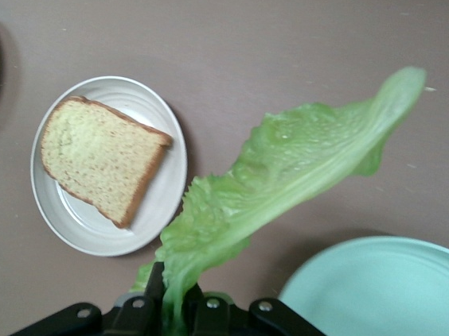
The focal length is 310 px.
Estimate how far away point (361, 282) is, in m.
0.27
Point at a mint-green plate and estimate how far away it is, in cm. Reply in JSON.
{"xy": [373, 291], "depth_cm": 27.0}
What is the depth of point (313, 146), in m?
0.13
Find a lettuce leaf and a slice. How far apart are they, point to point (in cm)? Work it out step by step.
Lettuce leaf: at (306, 148), depth ≈ 12.7 cm
Slice: at (103, 156), depth ≈ 34.2 cm
Gap across the image ≈ 14.9 cm
Depth gap = 34.2 - 12.7 = 21.5 cm
Distance = √(gap across the image² + depth gap²) = √(14.9² + 21.5²) = 26.2 cm
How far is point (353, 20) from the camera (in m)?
0.29
